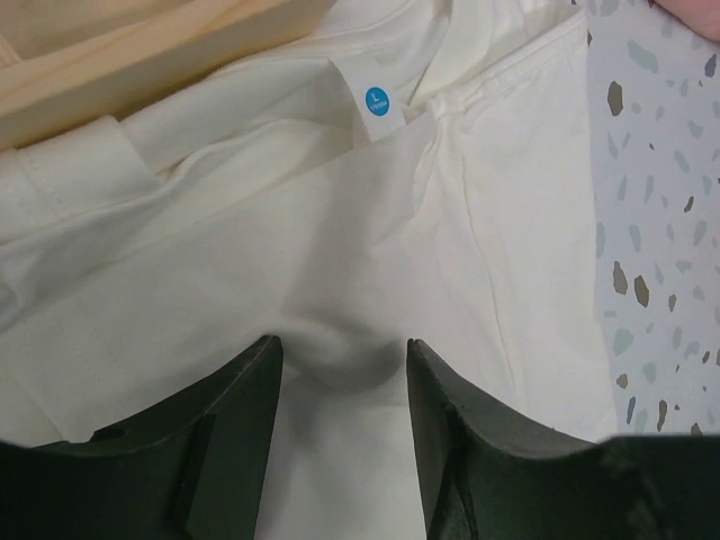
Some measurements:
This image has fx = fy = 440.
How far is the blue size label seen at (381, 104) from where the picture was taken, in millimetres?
140 millimetres.
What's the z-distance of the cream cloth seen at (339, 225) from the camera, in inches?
Approximately 6 inches.
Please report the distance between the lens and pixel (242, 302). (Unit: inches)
About 5 inches from the camera.
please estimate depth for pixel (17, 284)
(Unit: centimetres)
I'd estimate 10 centimetres.
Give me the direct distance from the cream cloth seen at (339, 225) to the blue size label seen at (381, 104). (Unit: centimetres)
The distance is about 4 centimetres.
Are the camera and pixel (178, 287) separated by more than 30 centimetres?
no
